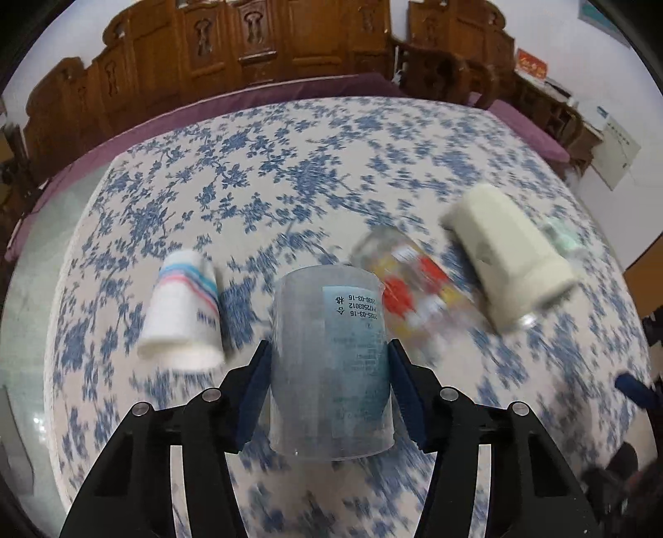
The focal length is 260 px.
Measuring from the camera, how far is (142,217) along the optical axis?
0.28 metres

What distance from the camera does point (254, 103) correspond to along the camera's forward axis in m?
0.70

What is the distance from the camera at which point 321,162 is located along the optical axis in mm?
320

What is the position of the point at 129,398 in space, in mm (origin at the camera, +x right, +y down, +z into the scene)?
(-193, 112, 166)

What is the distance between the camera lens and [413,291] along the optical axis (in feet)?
0.54

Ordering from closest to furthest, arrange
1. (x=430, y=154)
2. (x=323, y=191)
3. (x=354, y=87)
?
(x=323, y=191), (x=430, y=154), (x=354, y=87)

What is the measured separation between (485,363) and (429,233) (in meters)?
0.15

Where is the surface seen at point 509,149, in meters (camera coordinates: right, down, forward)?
(0.384, -0.284, 0.393)

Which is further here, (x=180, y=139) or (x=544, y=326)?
(x=180, y=139)

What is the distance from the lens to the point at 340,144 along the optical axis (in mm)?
347

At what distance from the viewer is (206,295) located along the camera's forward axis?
18.2 cm

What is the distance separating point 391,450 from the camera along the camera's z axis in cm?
16.0

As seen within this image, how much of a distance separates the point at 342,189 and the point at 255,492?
0.32 m

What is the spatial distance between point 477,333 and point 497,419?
0.543 ft

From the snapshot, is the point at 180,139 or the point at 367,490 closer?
the point at 367,490

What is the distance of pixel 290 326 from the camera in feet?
0.34

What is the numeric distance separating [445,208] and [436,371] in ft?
0.65

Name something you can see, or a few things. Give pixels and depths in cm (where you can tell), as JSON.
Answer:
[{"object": "clear glass", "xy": [408, 290]}, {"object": "cream tumbler", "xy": [510, 261], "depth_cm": 16.7}, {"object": "white paper cup", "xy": [182, 315], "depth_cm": 15.1}, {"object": "small green-and-white pot", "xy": [564, 238]}, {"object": "translucent plastic cup", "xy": [332, 360], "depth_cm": 9.3}]
